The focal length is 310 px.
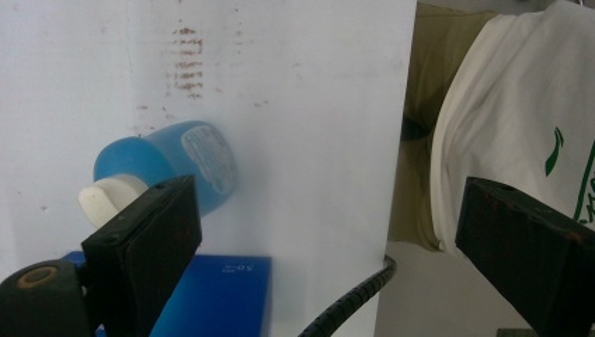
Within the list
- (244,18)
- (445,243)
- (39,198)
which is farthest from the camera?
(445,243)

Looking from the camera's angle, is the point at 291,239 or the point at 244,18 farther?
the point at 291,239

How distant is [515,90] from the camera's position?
14.62 inches

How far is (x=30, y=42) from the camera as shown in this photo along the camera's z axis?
32.0 centimetres

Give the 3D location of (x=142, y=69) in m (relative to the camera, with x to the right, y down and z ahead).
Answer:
(-0.168, -0.108, 0.328)

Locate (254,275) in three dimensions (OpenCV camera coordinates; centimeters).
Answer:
(-4.6, 11.5, 32.9)

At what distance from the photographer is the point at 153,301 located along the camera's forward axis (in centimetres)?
7.2

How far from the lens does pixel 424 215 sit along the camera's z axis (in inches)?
17.84

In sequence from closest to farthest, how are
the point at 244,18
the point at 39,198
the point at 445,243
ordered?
the point at 244,18 < the point at 39,198 < the point at 445,243

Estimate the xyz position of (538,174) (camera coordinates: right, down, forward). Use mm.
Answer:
(268, 6, 337)

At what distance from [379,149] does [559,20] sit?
0.250m

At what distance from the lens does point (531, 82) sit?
1.177 ft

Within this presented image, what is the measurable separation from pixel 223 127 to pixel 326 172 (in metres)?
0.128

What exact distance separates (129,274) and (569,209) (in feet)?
1.313

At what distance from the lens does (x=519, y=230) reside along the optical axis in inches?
2.86

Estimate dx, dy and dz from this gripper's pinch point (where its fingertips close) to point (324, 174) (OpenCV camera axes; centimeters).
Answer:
(2.2, -0.1, 24.3)

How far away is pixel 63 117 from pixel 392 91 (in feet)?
1.204

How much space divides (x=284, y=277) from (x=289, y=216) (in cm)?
8.0

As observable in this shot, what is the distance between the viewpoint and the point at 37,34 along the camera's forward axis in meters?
0.319

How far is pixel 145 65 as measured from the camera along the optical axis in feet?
1.075

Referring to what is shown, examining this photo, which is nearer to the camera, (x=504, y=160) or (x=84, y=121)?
(x=84, y=121)

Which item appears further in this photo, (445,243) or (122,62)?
(445,243)

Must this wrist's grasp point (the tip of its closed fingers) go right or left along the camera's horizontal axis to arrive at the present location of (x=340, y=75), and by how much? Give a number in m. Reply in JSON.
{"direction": "right", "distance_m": 0.037}

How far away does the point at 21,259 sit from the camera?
372 millimetres

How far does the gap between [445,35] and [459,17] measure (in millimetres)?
38

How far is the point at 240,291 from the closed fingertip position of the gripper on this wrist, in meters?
0.232

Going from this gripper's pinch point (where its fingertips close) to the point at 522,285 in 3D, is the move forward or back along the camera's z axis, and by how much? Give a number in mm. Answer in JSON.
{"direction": "back", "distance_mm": 41}
